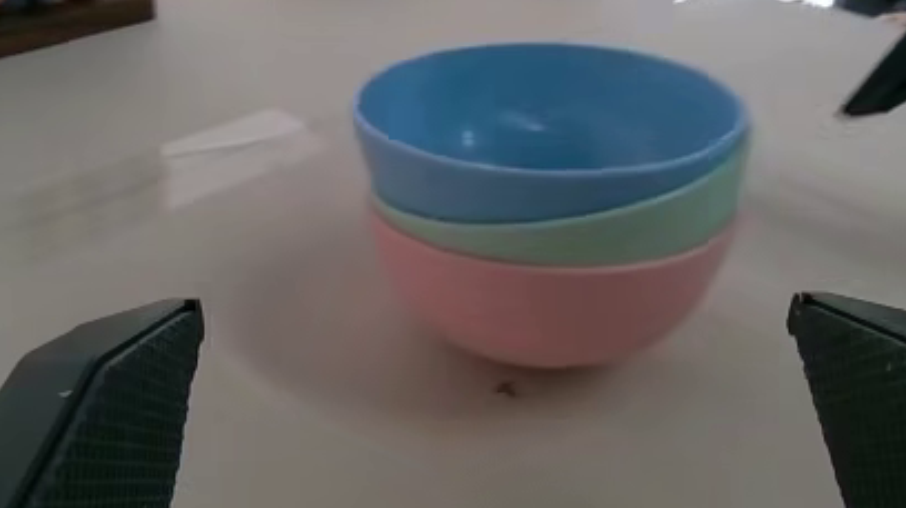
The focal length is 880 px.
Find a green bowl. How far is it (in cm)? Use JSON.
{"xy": [669, 225], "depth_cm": 25.2}
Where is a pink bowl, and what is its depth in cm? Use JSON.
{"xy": [516, 313], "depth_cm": 26.5}
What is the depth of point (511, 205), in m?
0.25
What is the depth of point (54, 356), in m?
0.08
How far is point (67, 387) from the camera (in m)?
0.07
